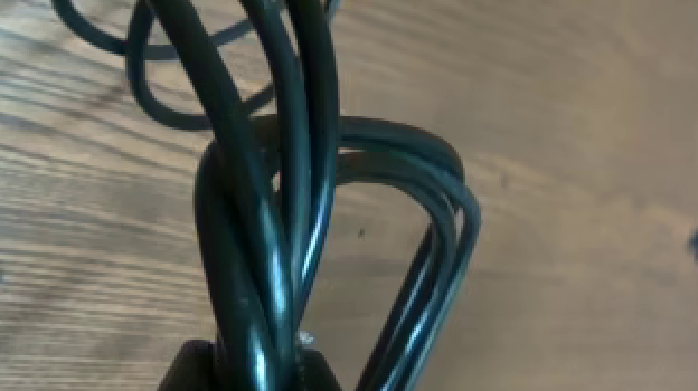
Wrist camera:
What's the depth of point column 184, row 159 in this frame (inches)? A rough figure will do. 12
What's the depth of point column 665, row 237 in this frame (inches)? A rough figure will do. 27
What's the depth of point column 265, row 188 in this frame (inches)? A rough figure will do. 3
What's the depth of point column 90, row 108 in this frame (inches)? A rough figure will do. 11
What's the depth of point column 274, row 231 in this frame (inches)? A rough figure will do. 3
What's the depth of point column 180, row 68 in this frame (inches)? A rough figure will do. 12
